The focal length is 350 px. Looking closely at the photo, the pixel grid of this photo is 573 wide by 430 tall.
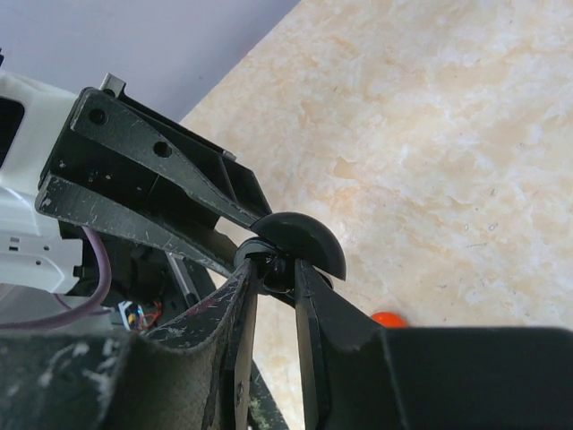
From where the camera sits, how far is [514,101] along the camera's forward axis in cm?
39.4

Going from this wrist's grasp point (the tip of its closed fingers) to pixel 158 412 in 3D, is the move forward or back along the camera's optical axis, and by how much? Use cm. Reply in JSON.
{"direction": "back", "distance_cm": 10.5}

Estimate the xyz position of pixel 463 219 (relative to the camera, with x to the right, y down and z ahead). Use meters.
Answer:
(0.192, 0.002, 0.378)

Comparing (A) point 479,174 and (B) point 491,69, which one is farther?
(B) point 491,69

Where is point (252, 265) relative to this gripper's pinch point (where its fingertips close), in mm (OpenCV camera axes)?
(-10, -1, -7)

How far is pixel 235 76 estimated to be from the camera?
63.4cm

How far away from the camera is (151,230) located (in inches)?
6.95

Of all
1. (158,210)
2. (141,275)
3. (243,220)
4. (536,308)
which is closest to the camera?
(243,220)

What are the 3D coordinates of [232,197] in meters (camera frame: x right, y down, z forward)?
(-0.028, -0.010, 0.180)

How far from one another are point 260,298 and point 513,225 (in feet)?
0.988

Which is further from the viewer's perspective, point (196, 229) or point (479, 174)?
point (479, 174)

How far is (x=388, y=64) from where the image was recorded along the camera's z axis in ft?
1.609

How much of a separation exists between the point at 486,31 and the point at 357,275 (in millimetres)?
348

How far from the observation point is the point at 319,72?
0.545 metres

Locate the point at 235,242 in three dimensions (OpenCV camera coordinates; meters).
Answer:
(-0.073, 0.035, 0.510)

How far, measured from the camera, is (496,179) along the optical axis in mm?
376

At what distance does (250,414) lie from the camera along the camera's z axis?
1.382ft

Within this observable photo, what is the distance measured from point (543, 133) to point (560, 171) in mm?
47

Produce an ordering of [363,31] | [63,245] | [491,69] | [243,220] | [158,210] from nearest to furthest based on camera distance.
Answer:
[243,220], [158,210], [63,245], [491,69], [363,31]

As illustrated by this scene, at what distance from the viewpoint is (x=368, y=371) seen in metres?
0.046

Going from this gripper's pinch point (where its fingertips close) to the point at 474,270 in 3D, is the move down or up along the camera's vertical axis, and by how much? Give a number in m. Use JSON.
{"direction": "down", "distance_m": 0.034}

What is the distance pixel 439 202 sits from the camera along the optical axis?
39.6 centimetres

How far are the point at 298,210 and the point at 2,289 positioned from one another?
0.689 meters

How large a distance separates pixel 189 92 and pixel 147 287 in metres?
0.398

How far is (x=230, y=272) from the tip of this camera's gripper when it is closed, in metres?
0.031

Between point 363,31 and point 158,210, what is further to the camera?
point 363,31

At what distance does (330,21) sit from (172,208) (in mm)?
499
